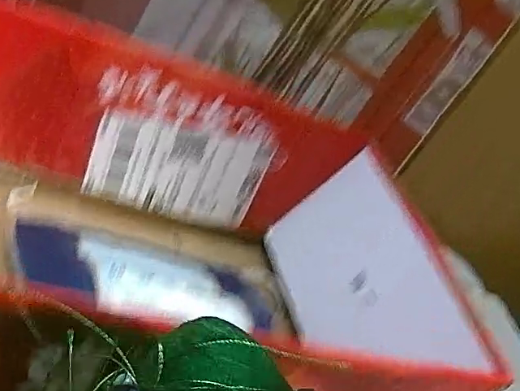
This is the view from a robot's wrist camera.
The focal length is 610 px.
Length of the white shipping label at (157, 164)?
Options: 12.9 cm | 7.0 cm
12.9 cm
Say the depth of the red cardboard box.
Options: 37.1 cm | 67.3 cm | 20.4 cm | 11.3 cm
37.1 cm
